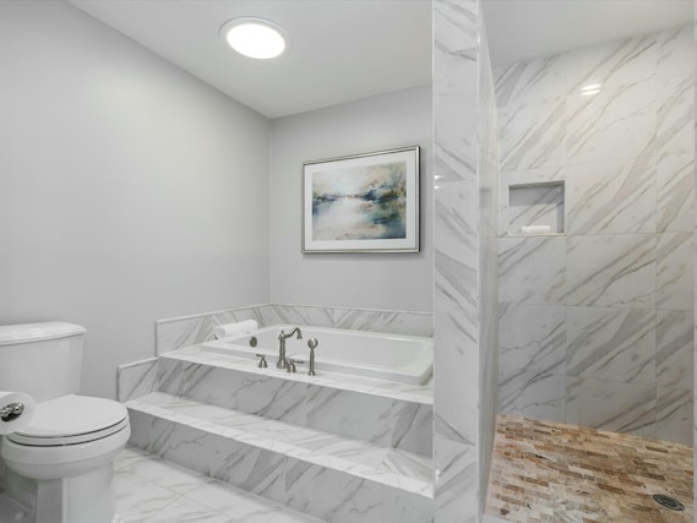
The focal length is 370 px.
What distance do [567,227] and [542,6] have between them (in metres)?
1.34

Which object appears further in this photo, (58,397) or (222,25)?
(222,25)

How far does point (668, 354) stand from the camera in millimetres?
2294

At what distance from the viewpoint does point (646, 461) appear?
2.09 meters

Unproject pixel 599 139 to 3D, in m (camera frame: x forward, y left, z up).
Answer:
(2.45, -1.64, 0.80)

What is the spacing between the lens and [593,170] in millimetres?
2463

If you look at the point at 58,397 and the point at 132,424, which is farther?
the point at 132,424

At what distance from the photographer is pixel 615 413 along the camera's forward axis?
2433 millimetres

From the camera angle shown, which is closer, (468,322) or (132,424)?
(468,322)

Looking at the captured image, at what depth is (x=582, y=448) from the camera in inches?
87.2

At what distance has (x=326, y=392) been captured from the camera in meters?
2.01

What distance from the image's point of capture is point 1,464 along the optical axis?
1.77 m

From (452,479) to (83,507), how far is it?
153cm

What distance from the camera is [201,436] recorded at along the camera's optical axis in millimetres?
2003

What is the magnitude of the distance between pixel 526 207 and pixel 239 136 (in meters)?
2.47

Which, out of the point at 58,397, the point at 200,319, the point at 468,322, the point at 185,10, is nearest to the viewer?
the point at 468,322

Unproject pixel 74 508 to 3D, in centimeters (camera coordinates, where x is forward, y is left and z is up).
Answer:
(151, 114, -103)

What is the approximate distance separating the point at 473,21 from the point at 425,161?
171 cm

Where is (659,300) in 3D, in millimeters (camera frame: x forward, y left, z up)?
(2319, -1922, -242)

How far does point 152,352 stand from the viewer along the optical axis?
2.58 meters

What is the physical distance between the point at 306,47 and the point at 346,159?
3.32 feet

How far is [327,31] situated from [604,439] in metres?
3.11

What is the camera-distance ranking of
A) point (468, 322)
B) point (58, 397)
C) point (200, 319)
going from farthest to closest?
point (200, 319) → point (58, 397) → point (468, 322)
